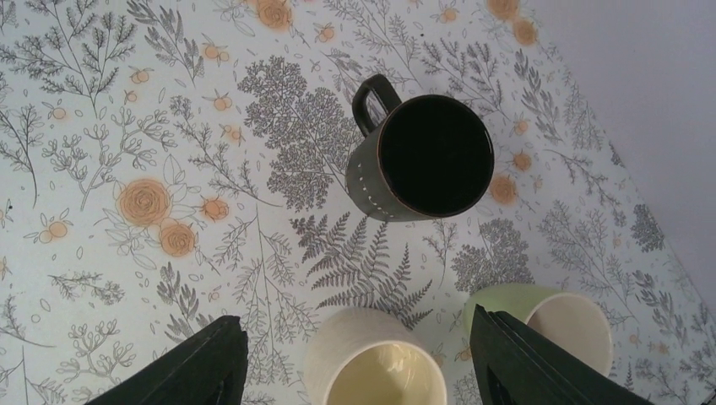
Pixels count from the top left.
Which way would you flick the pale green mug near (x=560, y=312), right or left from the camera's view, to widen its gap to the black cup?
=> right
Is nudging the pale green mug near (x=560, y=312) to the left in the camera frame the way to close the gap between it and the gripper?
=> yes
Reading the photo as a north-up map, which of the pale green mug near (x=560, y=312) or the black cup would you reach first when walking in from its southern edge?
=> the pale green mug
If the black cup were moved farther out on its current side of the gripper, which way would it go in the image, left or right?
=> right
